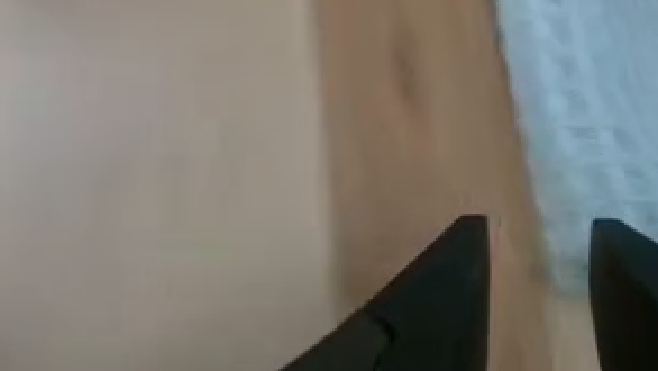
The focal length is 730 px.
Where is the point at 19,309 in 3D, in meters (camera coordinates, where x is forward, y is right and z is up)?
(0.095, -0.035, -0.014)

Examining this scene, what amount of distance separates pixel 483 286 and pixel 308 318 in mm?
34

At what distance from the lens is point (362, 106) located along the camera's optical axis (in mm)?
124

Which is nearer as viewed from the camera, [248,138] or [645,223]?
[248,138]

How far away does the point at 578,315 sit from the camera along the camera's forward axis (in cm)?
13.5

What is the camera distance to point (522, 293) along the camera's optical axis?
0.427 feet

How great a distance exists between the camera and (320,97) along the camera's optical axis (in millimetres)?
120

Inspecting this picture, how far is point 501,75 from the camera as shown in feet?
0.459

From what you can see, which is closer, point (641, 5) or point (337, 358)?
point (337, 358)

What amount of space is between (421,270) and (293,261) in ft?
0.100

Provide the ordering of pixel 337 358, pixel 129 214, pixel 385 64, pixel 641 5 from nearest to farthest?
pixel 337 358 < pixel 129 214 < pixel 385 64 < pixel 641 5

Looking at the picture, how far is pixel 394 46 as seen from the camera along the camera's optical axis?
13.0 cm

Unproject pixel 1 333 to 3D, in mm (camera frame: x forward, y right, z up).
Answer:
(94, -36, -17)

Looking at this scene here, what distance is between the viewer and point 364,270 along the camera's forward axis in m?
0.117

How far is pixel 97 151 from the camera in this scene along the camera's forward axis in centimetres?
10.4

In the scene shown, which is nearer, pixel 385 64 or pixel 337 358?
pixel 337 358

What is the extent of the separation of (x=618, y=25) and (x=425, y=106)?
5.8 cm

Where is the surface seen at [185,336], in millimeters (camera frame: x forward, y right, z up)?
(102, -18, -19)

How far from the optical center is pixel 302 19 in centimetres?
12.3

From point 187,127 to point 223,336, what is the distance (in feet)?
0.097

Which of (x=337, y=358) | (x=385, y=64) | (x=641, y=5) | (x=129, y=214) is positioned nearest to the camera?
(x=337, y=358)

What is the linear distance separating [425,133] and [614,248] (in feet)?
0.156

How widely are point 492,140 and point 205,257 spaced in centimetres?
5.8
